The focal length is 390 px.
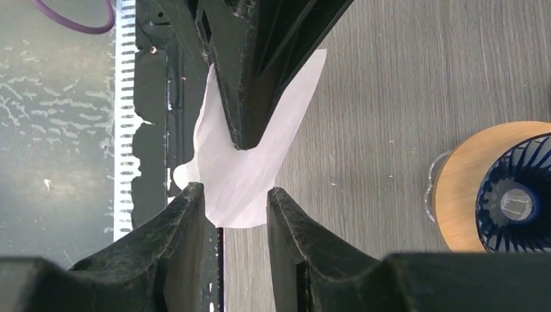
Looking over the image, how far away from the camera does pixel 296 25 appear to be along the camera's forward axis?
129 mm

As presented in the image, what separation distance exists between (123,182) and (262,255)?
18.0cm

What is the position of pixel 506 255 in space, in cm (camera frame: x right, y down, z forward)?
(2.1, 0.9, 3.7)

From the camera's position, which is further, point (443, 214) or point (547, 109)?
point (547, 109)

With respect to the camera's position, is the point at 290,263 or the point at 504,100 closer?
the point at 290,263

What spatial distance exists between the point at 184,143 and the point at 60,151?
0.163 meters

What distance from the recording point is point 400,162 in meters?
0.389

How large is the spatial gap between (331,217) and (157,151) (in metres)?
0.204

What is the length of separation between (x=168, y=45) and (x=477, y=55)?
321mm

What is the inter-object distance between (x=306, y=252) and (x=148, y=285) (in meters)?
0.035

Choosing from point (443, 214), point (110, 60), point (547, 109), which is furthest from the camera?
point (110, 60)

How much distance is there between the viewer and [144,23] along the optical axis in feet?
1.434

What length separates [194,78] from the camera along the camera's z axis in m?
0.427

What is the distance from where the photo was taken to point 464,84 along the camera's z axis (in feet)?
1.254

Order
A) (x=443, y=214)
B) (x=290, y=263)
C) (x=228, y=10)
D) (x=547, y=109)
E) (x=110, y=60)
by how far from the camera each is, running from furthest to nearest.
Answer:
(x=110, y=60) > (x=547, y=109) > (x=443, y=214) > (x=228, y=10) > (x=290, y=263)

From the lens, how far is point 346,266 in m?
0.076

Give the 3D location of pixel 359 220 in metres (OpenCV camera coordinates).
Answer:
(0.083, 0.064, 0.393)

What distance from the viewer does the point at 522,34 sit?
1.233 feet

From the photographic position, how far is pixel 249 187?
0.194 meters

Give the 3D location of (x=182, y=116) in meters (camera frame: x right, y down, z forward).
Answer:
(-0.105, -0.045, 0.427)

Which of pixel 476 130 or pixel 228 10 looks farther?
pixel 476 130

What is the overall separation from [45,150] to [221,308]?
28.7cm

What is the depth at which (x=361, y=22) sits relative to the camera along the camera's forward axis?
40.1 cm
